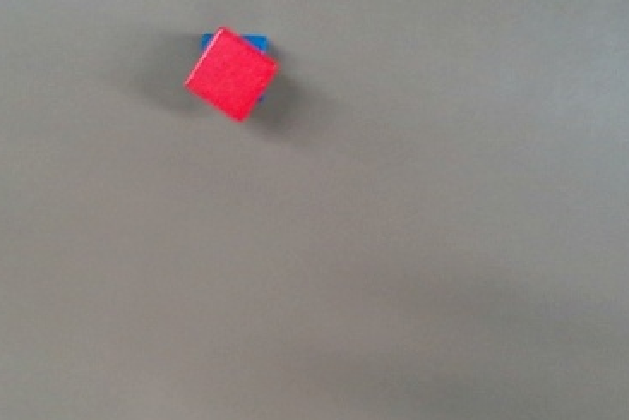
### Let's figure out how wide the red block is.
~4.9 cm

